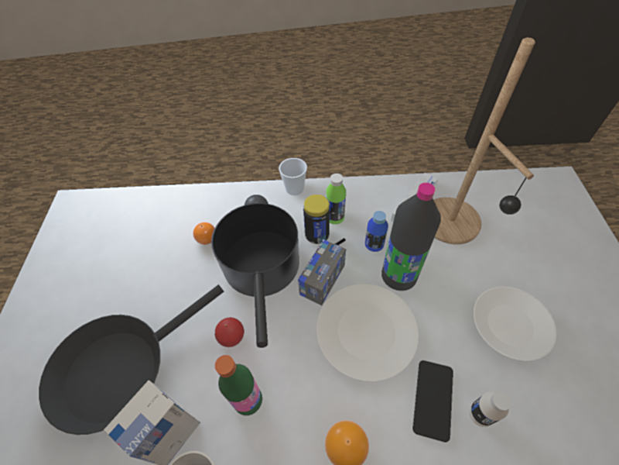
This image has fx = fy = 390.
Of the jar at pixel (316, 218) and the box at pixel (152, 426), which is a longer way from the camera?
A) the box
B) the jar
B
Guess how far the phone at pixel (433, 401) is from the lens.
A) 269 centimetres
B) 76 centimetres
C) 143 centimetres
B
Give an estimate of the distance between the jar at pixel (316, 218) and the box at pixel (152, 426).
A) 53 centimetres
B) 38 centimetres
A
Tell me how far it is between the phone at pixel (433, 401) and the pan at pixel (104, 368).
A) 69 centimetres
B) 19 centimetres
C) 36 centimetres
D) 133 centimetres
A
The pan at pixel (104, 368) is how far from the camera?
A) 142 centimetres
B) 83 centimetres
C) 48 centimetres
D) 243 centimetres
B
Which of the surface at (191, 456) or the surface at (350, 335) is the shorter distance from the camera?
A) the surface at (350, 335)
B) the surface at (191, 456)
B
